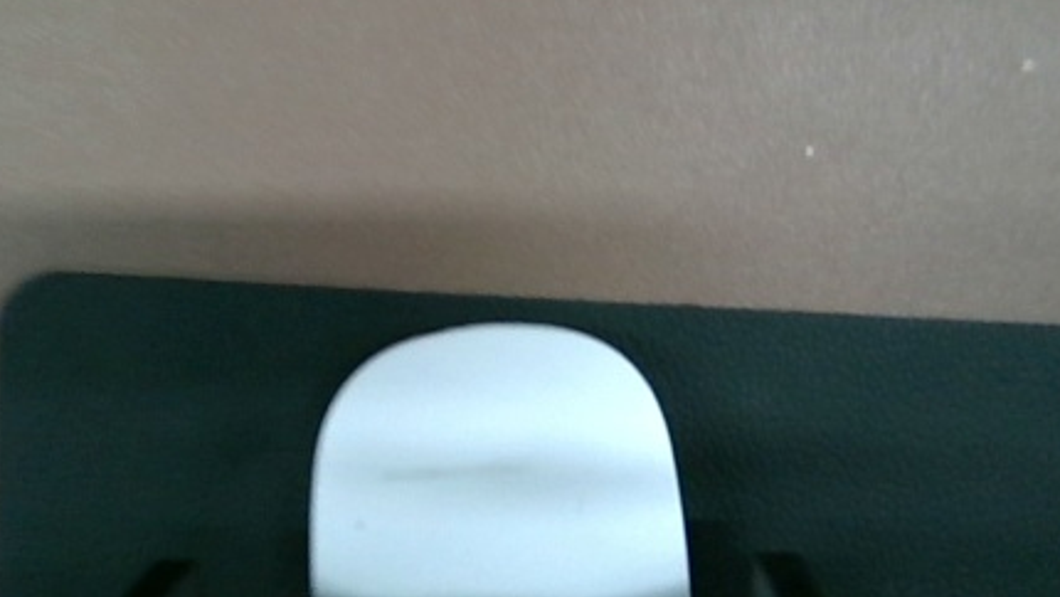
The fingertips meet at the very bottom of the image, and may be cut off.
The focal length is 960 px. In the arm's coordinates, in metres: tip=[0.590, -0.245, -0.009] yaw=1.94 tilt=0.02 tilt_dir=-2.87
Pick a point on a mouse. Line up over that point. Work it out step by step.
Mouse: pixel (499, 563)
Spot straight below the gripper: (482, 576)
Offset right in the image ≈ 0.003 m
Offset up in the image ≈ 0.006 m
Image right, in the arm's axes = (cos(yaw), sin(yaw)) = (cos(1.94), sin(1.94)) = (-0.361, 0.933)
Image up, in the arm's axes = (-sin(yaw), cos(yaw)) = (-0.933, -0.361)
Move = offset right × image right + offset up × image up = 0.003 × (-0.361, 0.933) + 0.006 × (-0.933, -0.361) = (-0.007, 0.001) m
Target = tip + move = (0.590, -0.245) + (-0.007, 0.001) = (0.583, -0.244) m
Distance to move = √((-0.007)² + 0.001²) = 0.007 m
Lined up before the move (within 0.02 m)? 0.007 < 0.02, so yes
